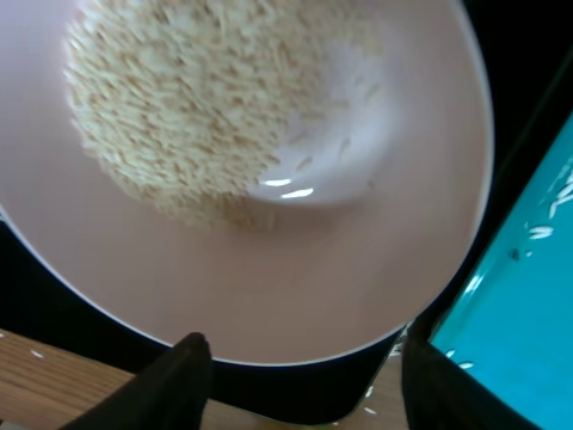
**Question:** how much behind pixel (x=141, y=213) is pixel (x=61, y=298)
(Unit: cm) Spell it out.
**Answer:** six centimetres

**Question:** Pixel (x=102, y=30) closer than 7 centimetres to the lens? Reply YES or NO.
**Answer:** NO

**Question:** How far away does pixel (x=146, y=106) sit from the point where this was shot? (Unit: cm) Spell it out.
**Answer:** twelve centimetres

**Question:** Distance of pixel (x=406, y=300) from the lens? (Unit: cm) Spell it out.
**Answer:** twelve centimetres

**Question:** Depth reading at pixel (x=4, y=91)? (Unit: cm) Spell it out.
**Answer:** twelve centimetres

**Question:** Tell me the distance between the camera and pixel (x=152, y=163). (Unit: cm) Spell it out.
**Answer:** thirteen centimetres

